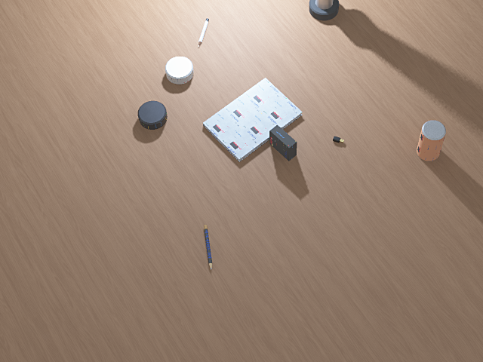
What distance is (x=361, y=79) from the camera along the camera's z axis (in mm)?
2795

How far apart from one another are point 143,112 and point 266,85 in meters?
0.377

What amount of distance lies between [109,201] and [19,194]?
0.263 m

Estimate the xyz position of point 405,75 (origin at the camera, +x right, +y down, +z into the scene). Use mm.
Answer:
(496, -318, 2796)

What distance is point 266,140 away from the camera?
269.8 cm

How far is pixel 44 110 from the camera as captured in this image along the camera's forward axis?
109.51 inches

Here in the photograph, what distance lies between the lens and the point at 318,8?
289.0 cm

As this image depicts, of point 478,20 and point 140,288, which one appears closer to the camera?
point 140,288

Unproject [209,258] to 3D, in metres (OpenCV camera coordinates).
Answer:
(-0.087, 0.210, 2.512)

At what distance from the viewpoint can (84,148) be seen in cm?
271.0

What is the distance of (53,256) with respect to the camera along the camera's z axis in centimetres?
254.2

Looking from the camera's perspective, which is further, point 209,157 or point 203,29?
point 203,29

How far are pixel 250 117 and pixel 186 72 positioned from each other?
24.7 cm

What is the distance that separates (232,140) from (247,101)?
14.3 centimetres

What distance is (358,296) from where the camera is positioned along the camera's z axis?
2.454m

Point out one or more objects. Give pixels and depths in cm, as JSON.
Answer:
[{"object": "box", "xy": [283, 142], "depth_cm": 261.0}, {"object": "pencil", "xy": [207, 246], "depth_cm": 253.0}]

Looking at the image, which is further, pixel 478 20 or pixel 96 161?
pixel 478 20

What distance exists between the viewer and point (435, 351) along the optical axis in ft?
7.780
